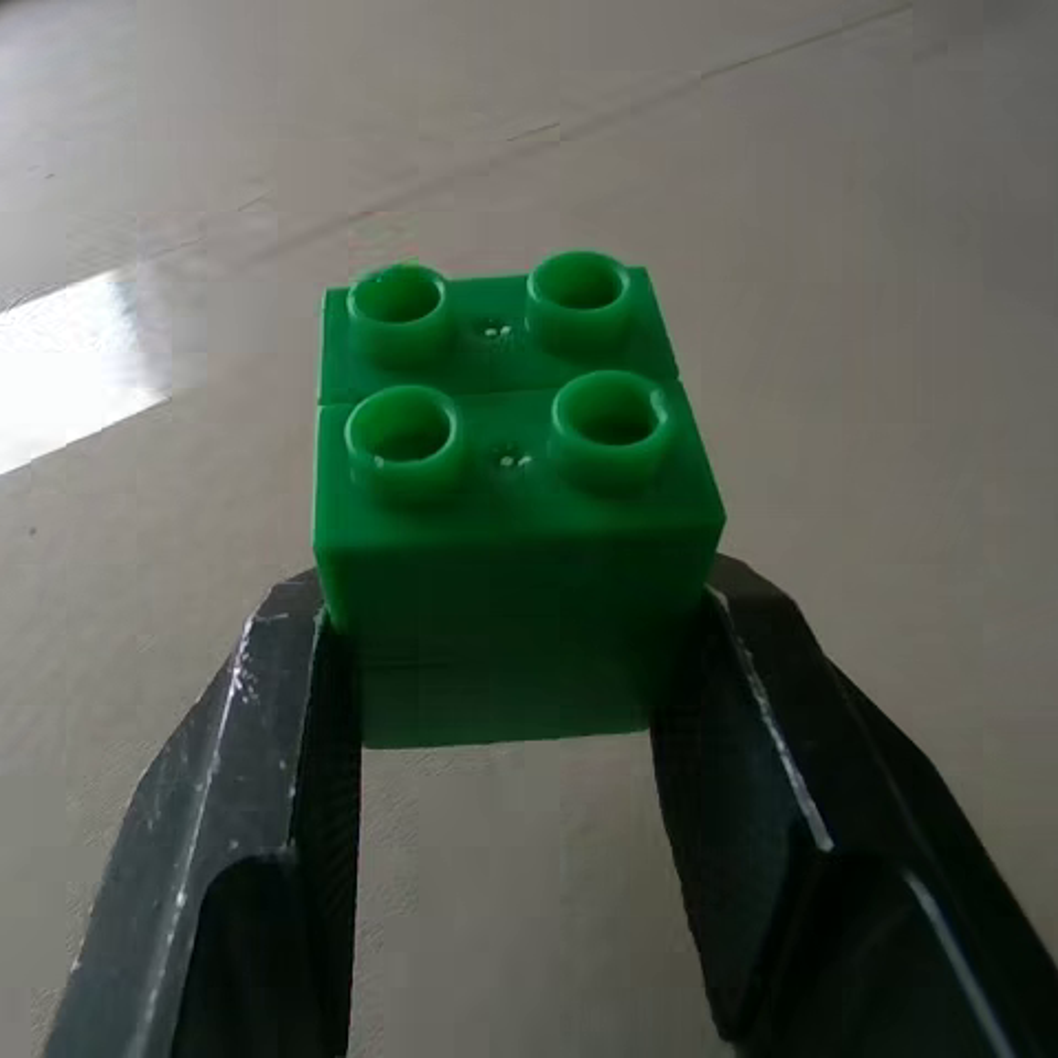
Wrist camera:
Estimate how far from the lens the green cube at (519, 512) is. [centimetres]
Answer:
7.0 centimeters
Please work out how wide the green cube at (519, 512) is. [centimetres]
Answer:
3.3 centimeters
